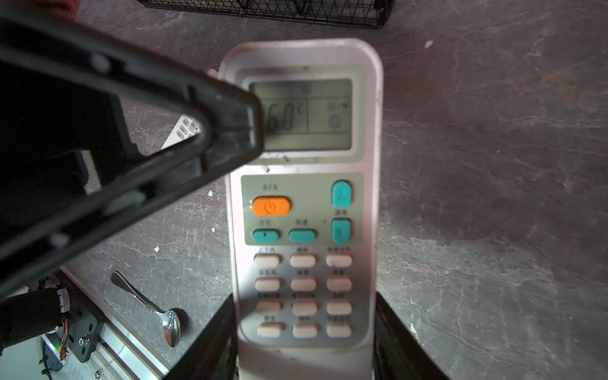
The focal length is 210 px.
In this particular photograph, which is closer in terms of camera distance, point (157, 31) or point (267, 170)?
point (267, 170)

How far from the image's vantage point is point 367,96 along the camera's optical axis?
69 millimetres

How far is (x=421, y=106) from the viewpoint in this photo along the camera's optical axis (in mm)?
202

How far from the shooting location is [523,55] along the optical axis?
0.18m

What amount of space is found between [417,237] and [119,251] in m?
0.41

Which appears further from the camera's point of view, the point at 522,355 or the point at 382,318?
the point at 522,355

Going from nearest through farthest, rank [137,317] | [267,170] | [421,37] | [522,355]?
[267,170]
[522,355]
[421,37]
[137,317]

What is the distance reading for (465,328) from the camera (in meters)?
0.17

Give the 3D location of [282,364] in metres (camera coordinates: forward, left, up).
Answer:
(0.079, 0.007, -0.063)

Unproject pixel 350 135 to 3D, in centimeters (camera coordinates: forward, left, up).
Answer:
(7.1, -1.6, 1.5)

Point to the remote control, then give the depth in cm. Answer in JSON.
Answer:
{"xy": [306, 211], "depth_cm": 7.4}

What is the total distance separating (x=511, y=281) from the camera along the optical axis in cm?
16.8

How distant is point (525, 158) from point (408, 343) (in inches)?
7.60

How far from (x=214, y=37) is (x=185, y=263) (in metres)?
0.29

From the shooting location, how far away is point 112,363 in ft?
1.02

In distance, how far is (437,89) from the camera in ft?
0.65

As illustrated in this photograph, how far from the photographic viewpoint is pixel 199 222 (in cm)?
27.9

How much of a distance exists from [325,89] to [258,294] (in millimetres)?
70
